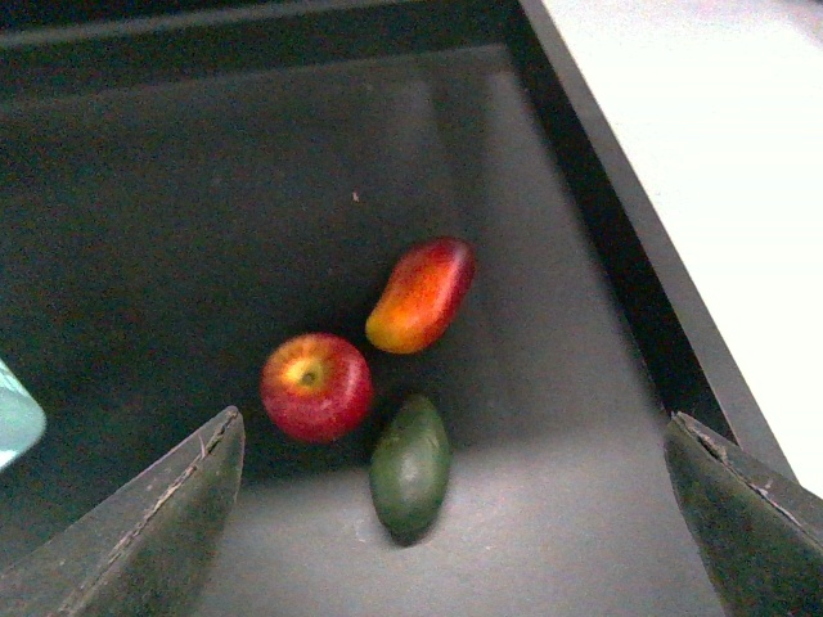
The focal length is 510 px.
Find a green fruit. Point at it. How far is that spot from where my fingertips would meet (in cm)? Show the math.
Where the fingertips would meet: pixel (452, 429), depth ≈ 10.0 cm
Green fruit: pixel (412, 467), depth ≈ 34.2 cm
Forward = object depth - fingertip depth = 34.2 - 10.0 = 24.2 cm
Right of the fingertips ≈ -0.8 cm
Down from the fingertips ≈ 8.0 cm
Straight-line distance = sqrt(forward^2 + right^2 + down^2) = sqrt(24.2^2 + (-0.8)^2 + 8.0^2) = 25.5 cm
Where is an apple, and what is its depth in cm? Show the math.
Position in the image: (318, 386)
Edges: (260, 388), (372, 388)
Size in pixels = 372 - 260 = 112 px
True size ≈ 7.9 cm
Distance = focal length * true size / size in pixels = 510 * 7.9 / 112 = 36.0 cm
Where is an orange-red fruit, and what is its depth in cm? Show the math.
Position in the image: (422, 295)
Edges: (393, 352), (452, 238)
Size in pixels = sqrt((452 - 393)^2 + (352 - 238)^2) = 128 px
True size ≈ 11.1 cm
Distance = focal length * true size / size in pixels = 510 * 11.1 / 128 = 44.2 cm
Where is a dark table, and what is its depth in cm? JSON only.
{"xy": [179, 192], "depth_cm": 53.9}
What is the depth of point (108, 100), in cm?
61.6
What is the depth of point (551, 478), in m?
0.38
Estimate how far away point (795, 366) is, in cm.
42.5
